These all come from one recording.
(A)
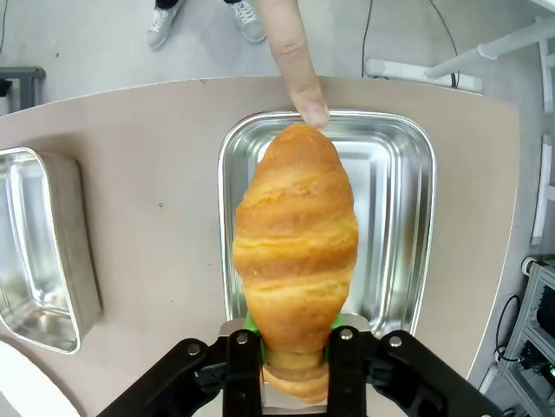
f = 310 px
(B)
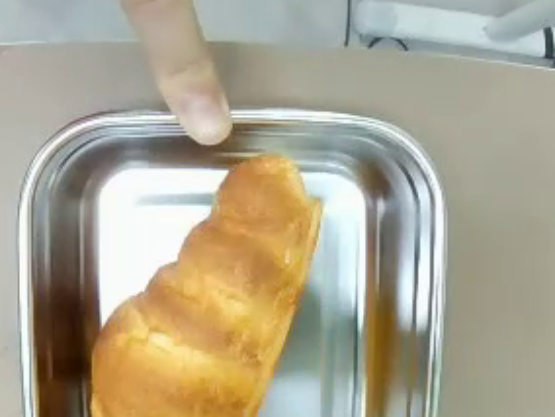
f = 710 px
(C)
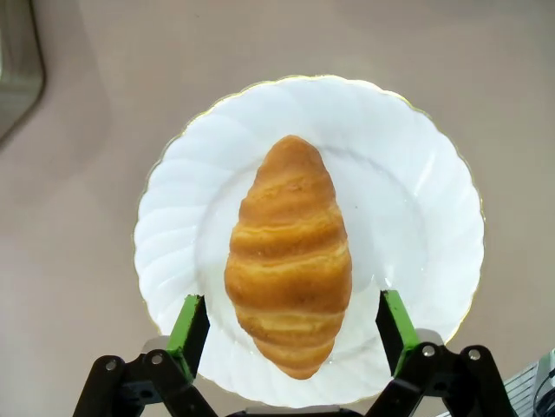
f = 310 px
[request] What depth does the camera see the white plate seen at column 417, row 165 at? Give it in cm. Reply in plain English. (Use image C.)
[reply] 16.2 cm.
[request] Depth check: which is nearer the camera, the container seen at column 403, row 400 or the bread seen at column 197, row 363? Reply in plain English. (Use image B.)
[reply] Should be the bread.
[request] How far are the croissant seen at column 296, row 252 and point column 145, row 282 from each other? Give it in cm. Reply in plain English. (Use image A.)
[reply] ~19.6 cm
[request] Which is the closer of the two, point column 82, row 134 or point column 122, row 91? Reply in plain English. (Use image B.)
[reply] Point column 82, row 134, it seems.
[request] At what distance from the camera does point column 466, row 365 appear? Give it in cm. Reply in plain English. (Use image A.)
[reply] Maybe 26.0 cm.
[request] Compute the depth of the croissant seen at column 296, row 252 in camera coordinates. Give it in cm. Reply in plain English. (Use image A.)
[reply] Somewhere near 11.2 cm.
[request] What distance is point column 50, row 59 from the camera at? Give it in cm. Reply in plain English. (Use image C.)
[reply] About 16.8 cm.
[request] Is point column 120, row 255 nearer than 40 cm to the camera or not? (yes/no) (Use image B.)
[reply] Yes
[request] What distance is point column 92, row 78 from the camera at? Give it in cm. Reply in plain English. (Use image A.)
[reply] It's 105.9 cm away.
